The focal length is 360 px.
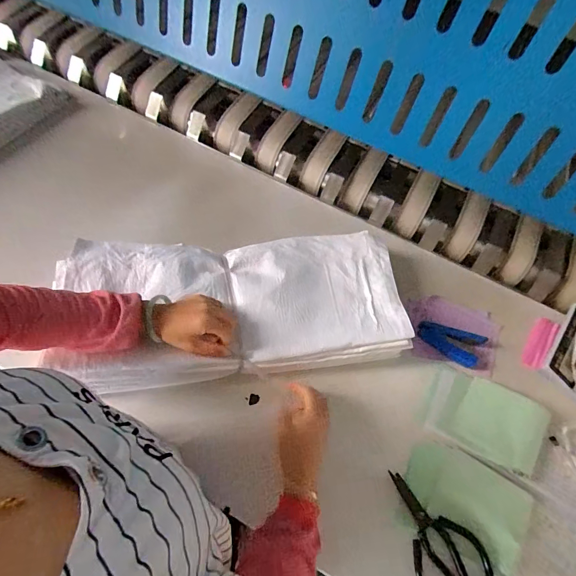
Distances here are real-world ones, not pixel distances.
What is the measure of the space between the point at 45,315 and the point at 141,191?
0.41 meters

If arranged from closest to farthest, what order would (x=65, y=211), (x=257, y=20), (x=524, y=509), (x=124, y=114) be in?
(x=524, y=509), (x=257, y=20), (x=65, y=211), (x=124, y=114)

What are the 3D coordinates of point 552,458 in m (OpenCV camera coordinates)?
(0.406, 0.262, 0.548)

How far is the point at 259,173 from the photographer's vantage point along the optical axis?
29.98 inches

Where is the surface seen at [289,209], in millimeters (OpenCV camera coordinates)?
(2, -165, 751)

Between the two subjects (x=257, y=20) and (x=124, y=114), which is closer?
(x=257, y=20)

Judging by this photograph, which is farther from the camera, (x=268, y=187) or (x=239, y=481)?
(x=268, y=187)

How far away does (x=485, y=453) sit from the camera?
529mm

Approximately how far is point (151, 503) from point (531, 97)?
638 mm

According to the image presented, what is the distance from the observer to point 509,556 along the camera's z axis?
47.4cm

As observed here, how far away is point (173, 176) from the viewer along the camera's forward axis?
30.14 inches

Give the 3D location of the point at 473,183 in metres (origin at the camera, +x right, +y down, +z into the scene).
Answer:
(0.305, -0.172, 0.587)

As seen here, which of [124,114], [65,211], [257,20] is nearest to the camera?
[257,20]

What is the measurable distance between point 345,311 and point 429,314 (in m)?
0.18

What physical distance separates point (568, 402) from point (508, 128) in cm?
43.8

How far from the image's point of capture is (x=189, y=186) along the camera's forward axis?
761 mm

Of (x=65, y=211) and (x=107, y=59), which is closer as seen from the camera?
(x=65, y=211)

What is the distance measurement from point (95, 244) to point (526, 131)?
0.69m

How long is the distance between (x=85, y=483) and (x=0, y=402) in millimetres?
87

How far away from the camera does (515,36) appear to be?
1.512ft

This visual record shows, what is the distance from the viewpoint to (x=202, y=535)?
267 millimetres

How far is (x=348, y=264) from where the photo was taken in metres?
0.62

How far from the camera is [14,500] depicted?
0.20 metres
